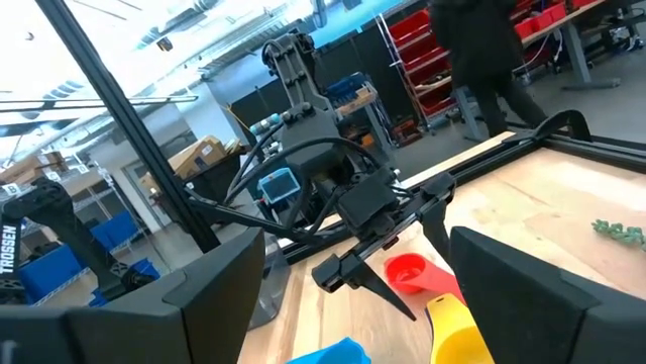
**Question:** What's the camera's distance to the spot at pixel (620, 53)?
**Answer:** 3.50 m.

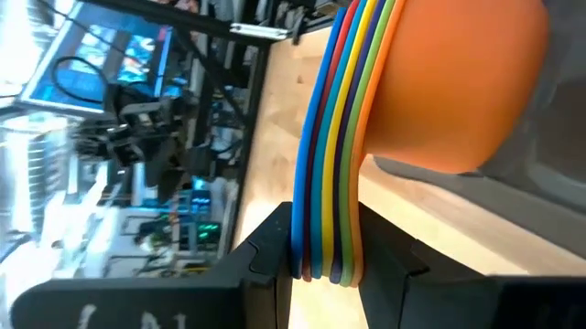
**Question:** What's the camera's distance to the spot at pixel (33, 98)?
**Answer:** 1.05 m.

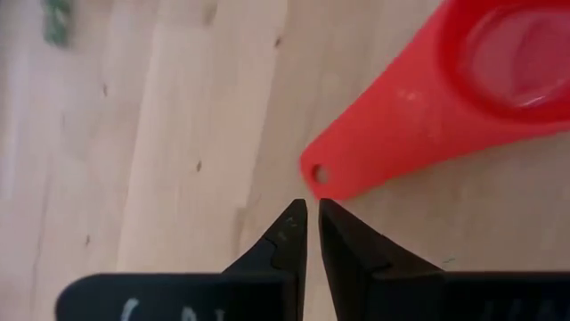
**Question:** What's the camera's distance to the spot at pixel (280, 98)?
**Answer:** 0.16 m.

